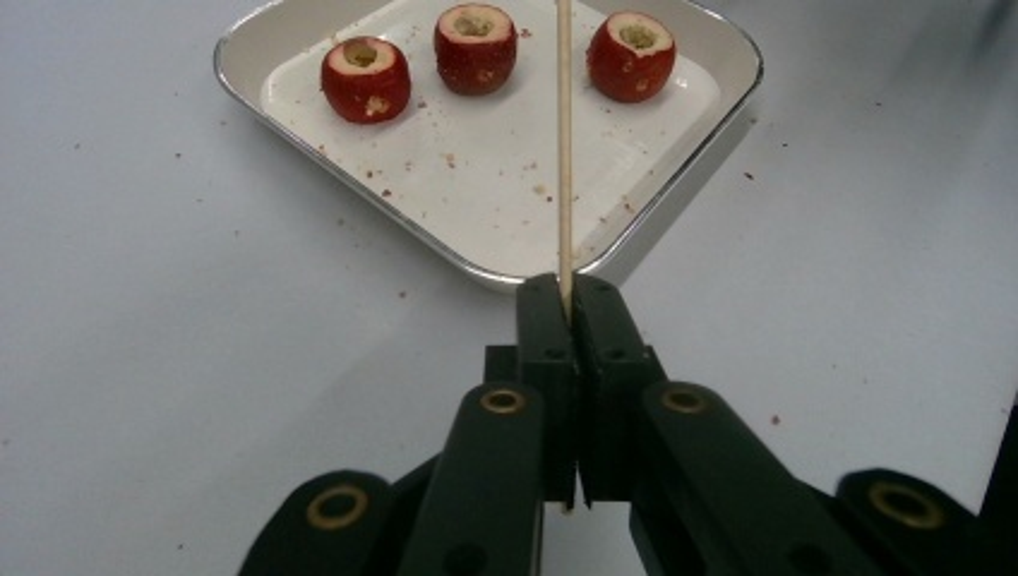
Is the width of the cored red fruit at column 366, row 70 above 10 mm?
yep
Report the depth value at the cored red fruit at column 366, row 70. Reply in plain English.
That's 165 mm.
